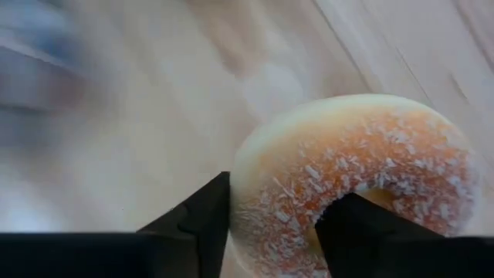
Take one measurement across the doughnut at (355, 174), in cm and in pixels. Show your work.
Real span ≈ 8.5 cm
Opposite edges: (230, 221), (465, 139)
Span in the image = √((465 - 230)² + (221 - 139)²) = 249 px
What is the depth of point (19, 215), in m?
0.180
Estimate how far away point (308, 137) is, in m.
0.080
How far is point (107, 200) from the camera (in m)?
0.179
